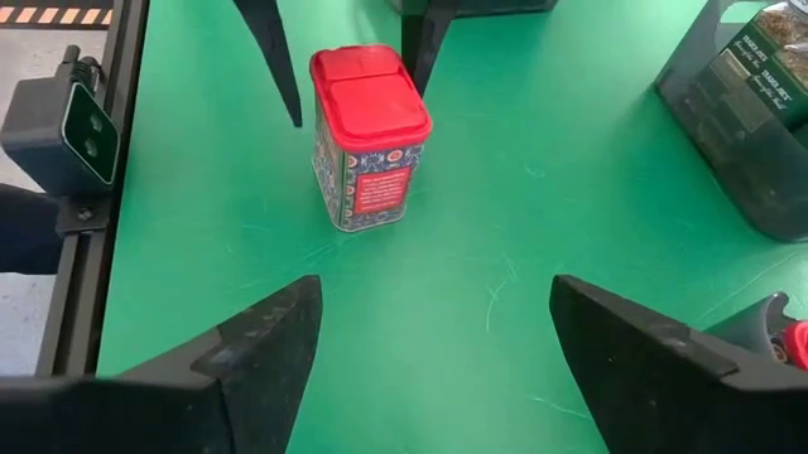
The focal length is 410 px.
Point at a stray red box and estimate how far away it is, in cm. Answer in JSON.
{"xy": [374, 121], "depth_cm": 18.0}
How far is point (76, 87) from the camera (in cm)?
20.2
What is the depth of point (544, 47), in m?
0.377
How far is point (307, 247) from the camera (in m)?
0.234
